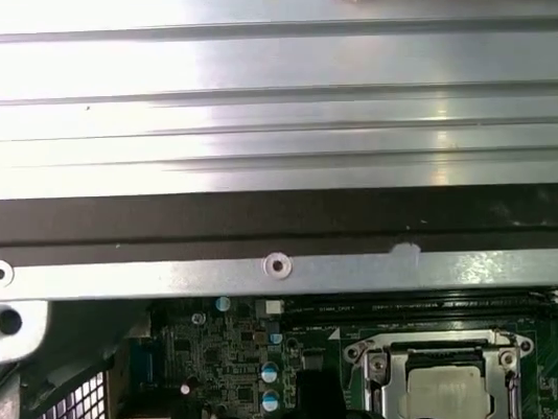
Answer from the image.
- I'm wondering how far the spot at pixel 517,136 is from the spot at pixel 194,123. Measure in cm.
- roughly 20.0 cm
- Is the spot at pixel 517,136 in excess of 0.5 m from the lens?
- no
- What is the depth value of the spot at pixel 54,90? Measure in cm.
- roughly 25.6 cm
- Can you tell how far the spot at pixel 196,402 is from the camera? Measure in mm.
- roughly 217 mm
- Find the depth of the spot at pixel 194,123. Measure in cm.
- roughly 25.6 cm
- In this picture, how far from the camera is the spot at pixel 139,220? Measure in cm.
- roughly 7.4 cm
